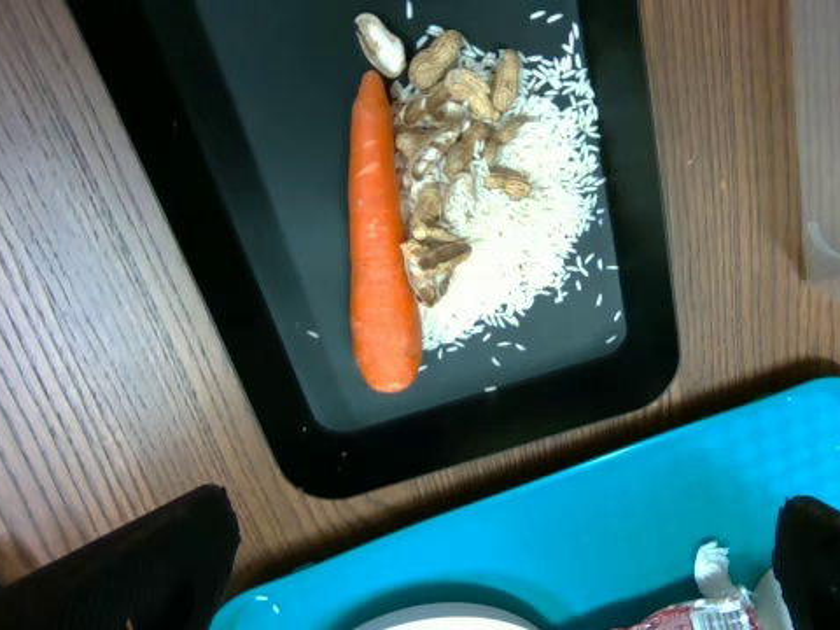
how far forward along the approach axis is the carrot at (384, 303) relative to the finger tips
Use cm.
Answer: Around 14.9 cm to go.
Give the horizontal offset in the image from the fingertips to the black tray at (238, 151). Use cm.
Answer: From here, 11.1 cm to the left.
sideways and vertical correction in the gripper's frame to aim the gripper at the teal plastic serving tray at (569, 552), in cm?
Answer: Move 3.8 cm to the right and 20.8 cm down.
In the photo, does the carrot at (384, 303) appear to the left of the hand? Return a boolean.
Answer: True
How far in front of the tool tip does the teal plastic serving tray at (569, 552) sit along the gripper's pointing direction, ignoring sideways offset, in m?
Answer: 0.176 m in the pointing direction.
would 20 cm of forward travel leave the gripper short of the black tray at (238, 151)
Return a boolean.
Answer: False
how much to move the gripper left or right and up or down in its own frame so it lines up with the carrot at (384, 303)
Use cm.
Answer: Aligning the claw with the carrot at (384, 303) in the end effector's frame takes 5.2 cm to the left and 3.0 cm down.
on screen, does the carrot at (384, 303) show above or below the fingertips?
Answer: In the camera image, the carrot at (384, 303) is above the fingertips.
